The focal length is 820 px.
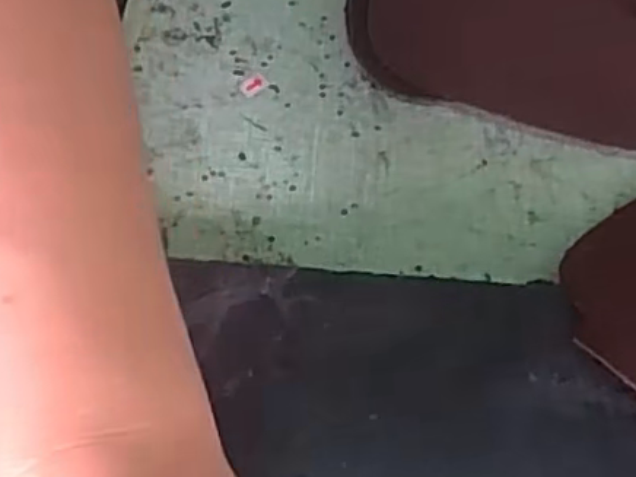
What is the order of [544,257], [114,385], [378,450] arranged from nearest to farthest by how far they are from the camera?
1. [114,385]
2. [378,450]
3. [544,257]

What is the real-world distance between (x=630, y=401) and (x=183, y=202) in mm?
179

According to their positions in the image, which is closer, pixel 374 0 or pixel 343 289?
pixel 343 289

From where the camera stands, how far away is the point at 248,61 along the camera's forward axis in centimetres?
34.9

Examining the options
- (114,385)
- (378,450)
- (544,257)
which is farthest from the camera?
(544,257)

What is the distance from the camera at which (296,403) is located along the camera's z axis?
26.7cm

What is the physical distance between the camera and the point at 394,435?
263mm

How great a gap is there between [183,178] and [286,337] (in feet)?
0.289

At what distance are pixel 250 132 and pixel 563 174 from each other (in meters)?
0.128

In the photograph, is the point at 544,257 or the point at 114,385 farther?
the point at 544,257

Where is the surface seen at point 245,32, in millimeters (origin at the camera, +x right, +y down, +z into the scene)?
(-31, -89, 355)

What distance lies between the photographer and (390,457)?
26.0 cm

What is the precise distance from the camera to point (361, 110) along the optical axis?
0.339 m

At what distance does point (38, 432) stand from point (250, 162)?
0.180 meters

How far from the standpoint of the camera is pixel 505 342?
272 mm

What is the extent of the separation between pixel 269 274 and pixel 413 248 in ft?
0.203

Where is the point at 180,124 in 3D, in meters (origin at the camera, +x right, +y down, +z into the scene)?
(-0.056, -0.046, 0.336)

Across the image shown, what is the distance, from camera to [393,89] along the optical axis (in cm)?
33.9

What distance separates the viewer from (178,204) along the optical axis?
322 mm

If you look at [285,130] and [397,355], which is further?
[285,130]

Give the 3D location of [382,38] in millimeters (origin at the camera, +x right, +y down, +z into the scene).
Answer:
(27, -84, 341)

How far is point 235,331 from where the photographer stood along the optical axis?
27.8cm
